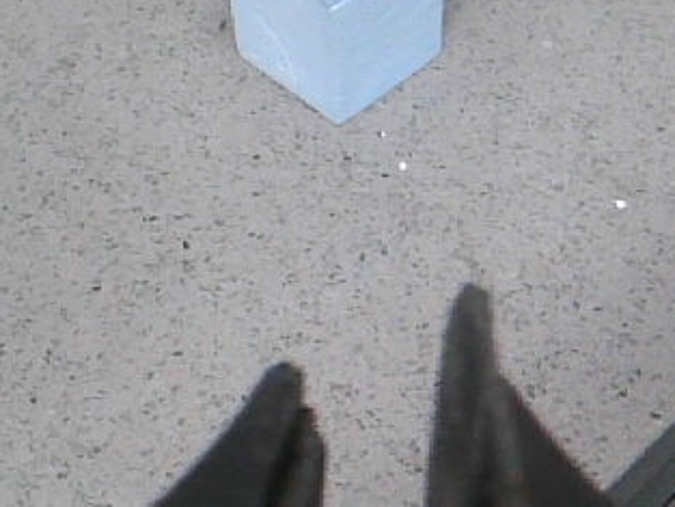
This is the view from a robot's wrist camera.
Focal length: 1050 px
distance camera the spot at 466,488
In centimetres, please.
9.8 centimetres

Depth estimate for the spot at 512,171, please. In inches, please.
15.3 inches

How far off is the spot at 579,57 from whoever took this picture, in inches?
16.7 inches

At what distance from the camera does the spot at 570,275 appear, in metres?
0.359 metres

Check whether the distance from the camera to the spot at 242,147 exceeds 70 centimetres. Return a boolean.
false

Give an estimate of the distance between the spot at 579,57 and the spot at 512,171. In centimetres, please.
7.1 centimetres

